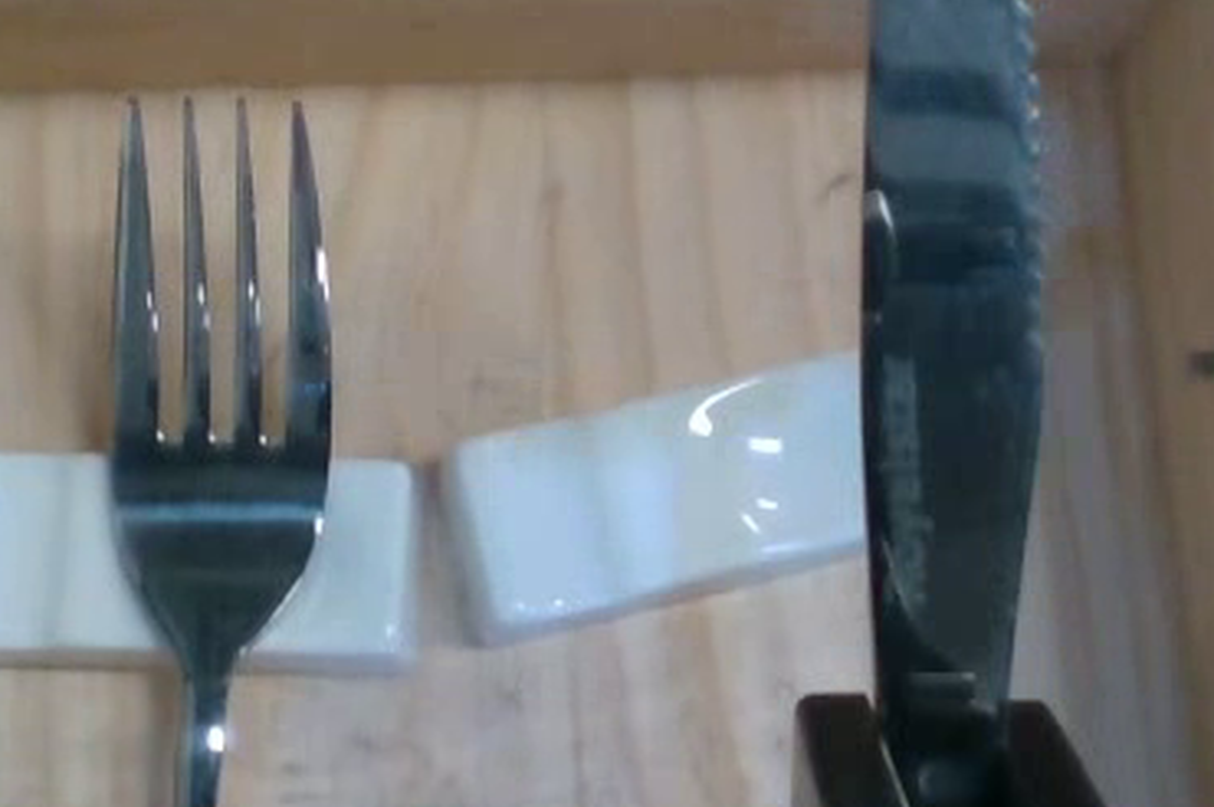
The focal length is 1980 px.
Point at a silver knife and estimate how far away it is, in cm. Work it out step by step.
Position in the image: (953, 195)
Edge pixels: (867, 218), (1038, 218)
Span in pixels = 1038 - 867 = 171 px
Actual span ~ 1.4 cm
Distance from the camera = focal length * actual span / span in pixels = 1980 * 1.4 / 171 = 16.2 cm
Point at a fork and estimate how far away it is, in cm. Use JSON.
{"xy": [221, 542], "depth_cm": 29.4}
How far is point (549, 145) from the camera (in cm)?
33.4
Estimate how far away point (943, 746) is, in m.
0.175
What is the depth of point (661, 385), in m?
0.327
